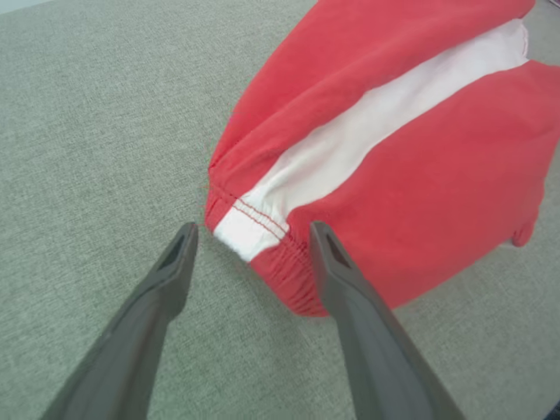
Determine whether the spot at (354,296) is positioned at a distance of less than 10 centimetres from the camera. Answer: Yes
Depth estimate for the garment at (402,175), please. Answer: About 14.1 centimetres
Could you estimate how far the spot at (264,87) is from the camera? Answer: About 14.8 centimetres
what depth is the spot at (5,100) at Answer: About 16.0 centimetres
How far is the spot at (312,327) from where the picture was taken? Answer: About 13.5 centimetres
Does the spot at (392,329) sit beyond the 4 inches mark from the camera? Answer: No
